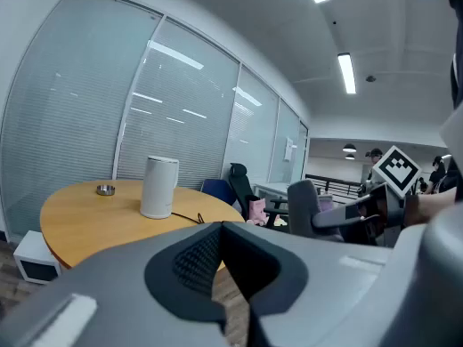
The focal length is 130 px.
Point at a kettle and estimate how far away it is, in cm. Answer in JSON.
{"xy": [158, 187], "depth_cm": 50.8}
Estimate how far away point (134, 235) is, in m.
0.36
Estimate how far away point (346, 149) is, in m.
3.99
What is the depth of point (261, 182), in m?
2.21
